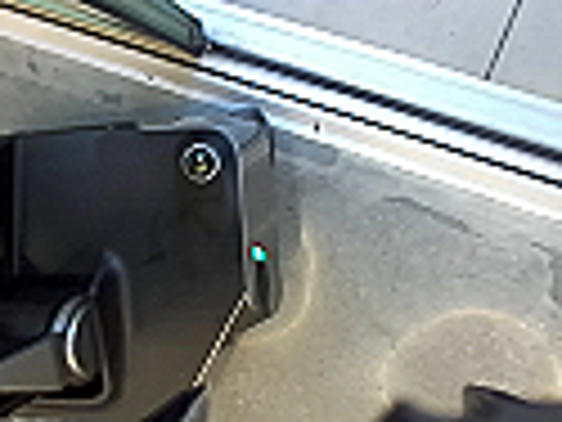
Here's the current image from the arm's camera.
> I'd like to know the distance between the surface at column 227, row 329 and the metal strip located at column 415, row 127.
about 50.5 centimeters
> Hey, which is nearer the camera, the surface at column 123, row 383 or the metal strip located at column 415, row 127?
the surface at column 123, row 383
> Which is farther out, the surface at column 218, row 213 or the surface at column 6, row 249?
the surface at column 6, row 249
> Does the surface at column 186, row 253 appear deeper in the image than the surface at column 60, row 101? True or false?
false
